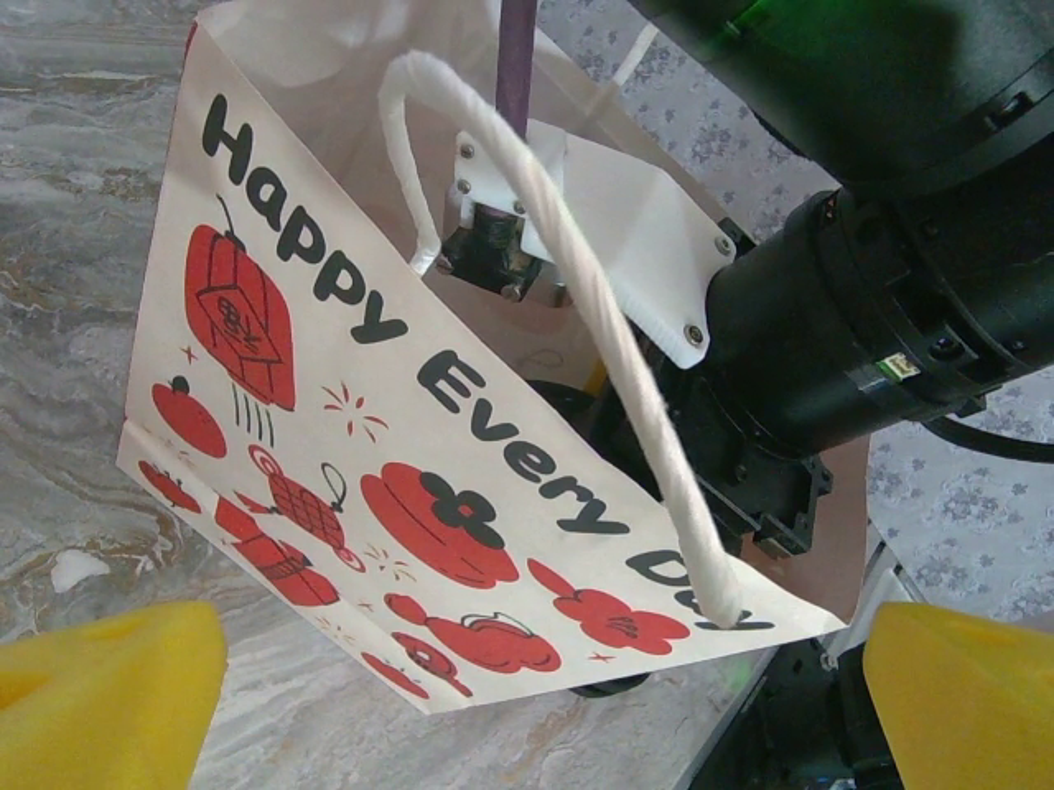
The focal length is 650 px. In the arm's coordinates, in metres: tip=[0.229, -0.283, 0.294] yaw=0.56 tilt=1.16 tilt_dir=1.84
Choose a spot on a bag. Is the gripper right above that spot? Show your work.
Bag: pixel (412, 445)
Going straight down, the gripper lands at: (194, 784)
Error right in the picture ≈ 0.005 m
Error up in the picture ≈ 0.074 m
Picture right, in the arm's axes = (cos(yaw), sin(yaw)) = (cos(0.56), sin(0.56)) = (0.847, 0.531)
Picture up, in the arm's axes = (-sin(yaw), cos(yaw)) = (-0.531, 0.847)
Move = error right × picture right + error up × picture up = 0.005 × (0.847, 0.531) + 0.074 × (-0.531, 0.847) = (-0.035, 0.065) m
Target = tip + move = (0.229, -0.283) + (-0.035, 0.065) = (0.194, -0.218) m
Distance to move = √((-0.035)² + 0.065²) = 0.074 m
Lined up (within 0.02 m)? 0.074 ≥ 0.02, so no
